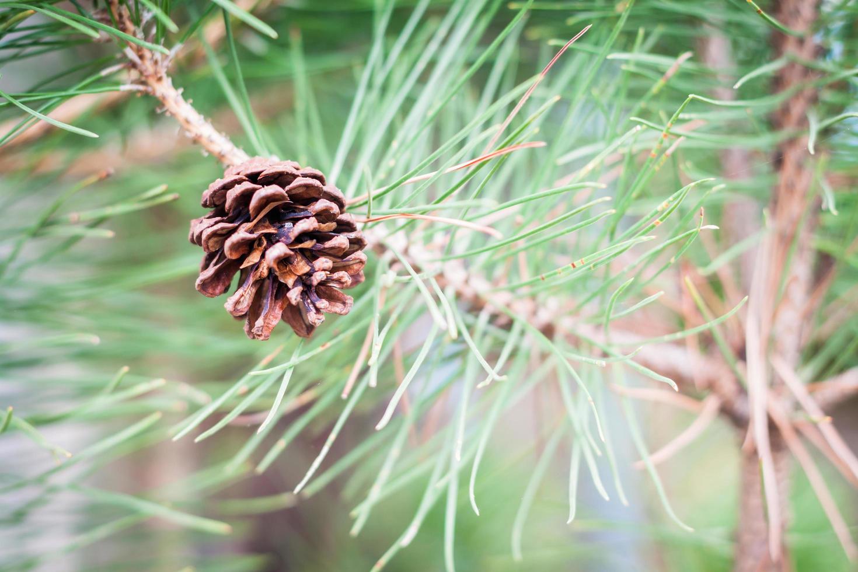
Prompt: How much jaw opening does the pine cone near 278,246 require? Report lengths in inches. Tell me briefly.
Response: My estimate is 2.0 inches.

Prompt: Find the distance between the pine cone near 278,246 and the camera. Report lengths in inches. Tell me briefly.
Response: Its depth is about 7.8 inches.

